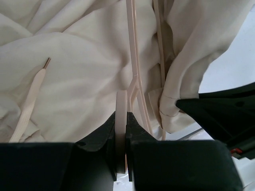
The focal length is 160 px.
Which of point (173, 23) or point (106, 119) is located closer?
point (173, 23)

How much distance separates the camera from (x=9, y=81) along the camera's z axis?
19.3 centimetres

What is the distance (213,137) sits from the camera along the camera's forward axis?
0.673ft

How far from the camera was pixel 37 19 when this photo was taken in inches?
7.51

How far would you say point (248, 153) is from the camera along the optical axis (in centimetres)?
17.6

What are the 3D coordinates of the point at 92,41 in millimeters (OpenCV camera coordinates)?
(-51, -79, 218)

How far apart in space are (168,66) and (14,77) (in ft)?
0.76

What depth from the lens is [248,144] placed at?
0.17 meters

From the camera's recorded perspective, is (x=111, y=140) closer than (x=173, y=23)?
Yes

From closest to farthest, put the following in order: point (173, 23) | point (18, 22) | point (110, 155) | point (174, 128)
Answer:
point (110, 155)
point (18, 22)
point (173, 23)
point (174, 128)

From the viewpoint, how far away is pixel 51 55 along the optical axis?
8.08 inches

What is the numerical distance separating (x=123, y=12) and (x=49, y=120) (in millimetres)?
188

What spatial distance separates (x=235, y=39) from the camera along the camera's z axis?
35.7 cm

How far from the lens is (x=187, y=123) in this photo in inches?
10.20

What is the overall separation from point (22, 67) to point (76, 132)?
0.386 ft

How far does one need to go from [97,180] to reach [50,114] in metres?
0.20

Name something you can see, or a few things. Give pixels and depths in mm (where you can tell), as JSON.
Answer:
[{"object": "cloth", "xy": [80, 59], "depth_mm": 220}, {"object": "flat drawstring", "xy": [31, 95], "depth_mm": 205}, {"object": "hanger", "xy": [121, 104]}]

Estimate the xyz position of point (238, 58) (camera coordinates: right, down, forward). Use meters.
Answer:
(0.277, -0.097, 0.387)
